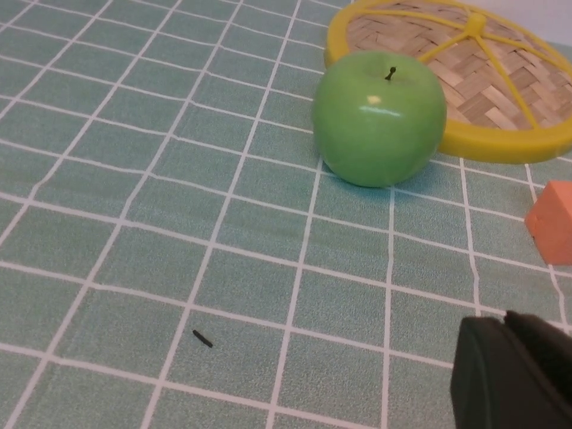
how far away is the spot at (42, 310) from the camera in this shot
A rough figure will do. Tell me briefly. Answer: Looks like 24 centimeters.
Camera-wise, the spot at (158, 175) or the spot at (477, 22), which is closer? Tell me briefly. Answer: The spot at (158, 175), by the look of it.
What distance separates the spot at (354, 325) from the camera? A rough figure will do. Tell me briefly. Answer: Roughly 26 centimeters.
